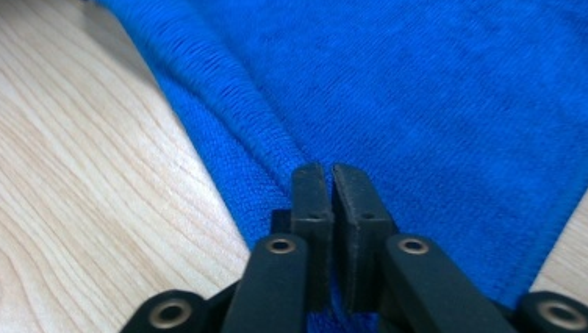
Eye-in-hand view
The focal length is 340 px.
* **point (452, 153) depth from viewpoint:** 5.0 inches
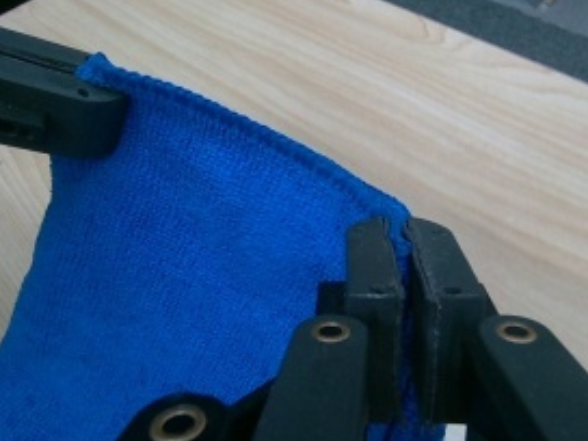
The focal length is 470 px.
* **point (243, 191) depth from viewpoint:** 4.8 inches
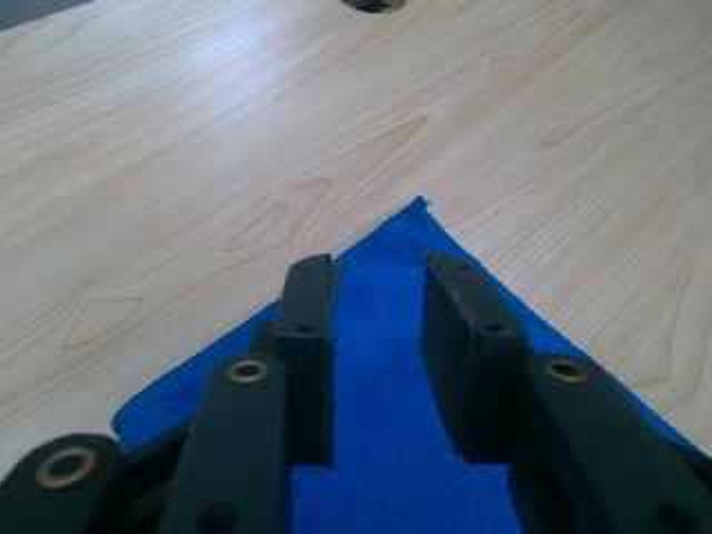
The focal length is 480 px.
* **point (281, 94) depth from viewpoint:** 10.0 inches
